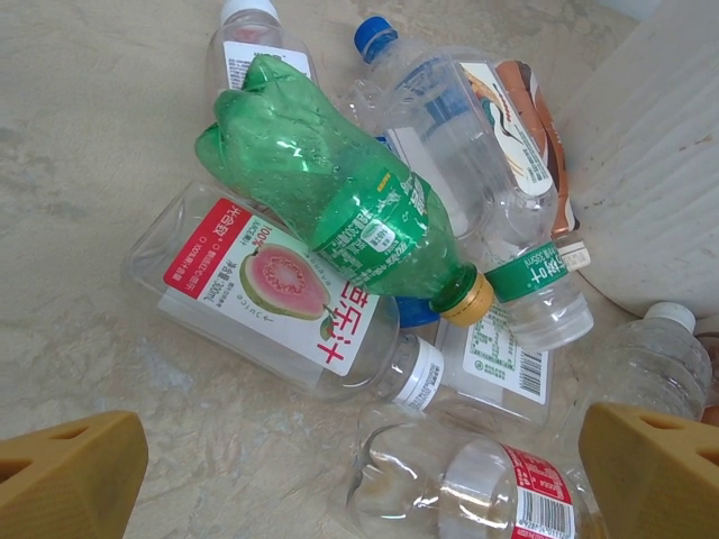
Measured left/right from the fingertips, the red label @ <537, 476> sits 3.2 inches right.
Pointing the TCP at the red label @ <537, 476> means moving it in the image down.
